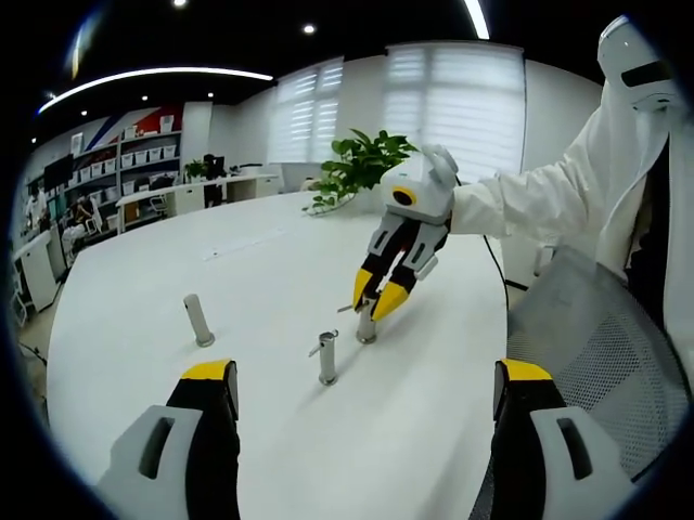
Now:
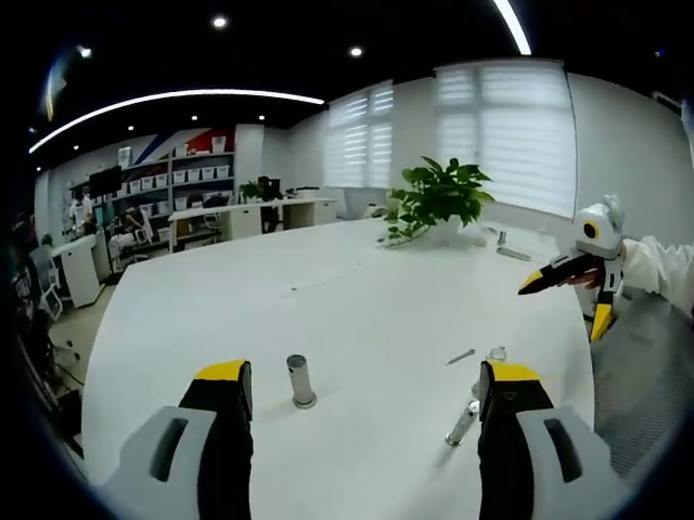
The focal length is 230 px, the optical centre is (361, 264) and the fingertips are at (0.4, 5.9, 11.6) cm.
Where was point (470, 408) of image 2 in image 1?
[321, 340]
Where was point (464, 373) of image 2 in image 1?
[351, 320]
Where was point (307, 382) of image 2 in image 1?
[203, 320]
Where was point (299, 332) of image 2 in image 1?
[213, 290]
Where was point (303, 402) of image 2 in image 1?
[202, 341]
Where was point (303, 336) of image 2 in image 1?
[214, 291]
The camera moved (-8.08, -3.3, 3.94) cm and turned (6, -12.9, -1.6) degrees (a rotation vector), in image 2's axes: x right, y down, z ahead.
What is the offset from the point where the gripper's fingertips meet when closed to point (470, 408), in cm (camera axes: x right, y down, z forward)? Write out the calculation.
Same point in image 1: (321, 340)
Lens distortion: too large to triangulate
Estimated depth: about 14.2 cm
Right of the camera: about 8.7 cm
Down from the camera: about 11.5 cm
Offset = (right, down, depth) - fingertips = (8.7, 11.5, 14.2) - (0.4, 5.9, 11.6) = (8.3, 5.6, 2.6) cm
Between the fingers? no
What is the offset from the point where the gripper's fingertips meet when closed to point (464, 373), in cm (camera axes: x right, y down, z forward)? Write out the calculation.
Same point in image 1: (351, 320)
Lens distortion: too large to triangulate
Estimated depth: about 25.5 cm
Right of the camera: about 13.5 cm
Down from the camera: about 14.2 cm
Offset = (right, down, depth) - fingertips = (13.5, 14.2, 25.5) - (0.4, 5.9, 11.6) = (13.1, 8.3, 13.9) cm
Between the fingers? no
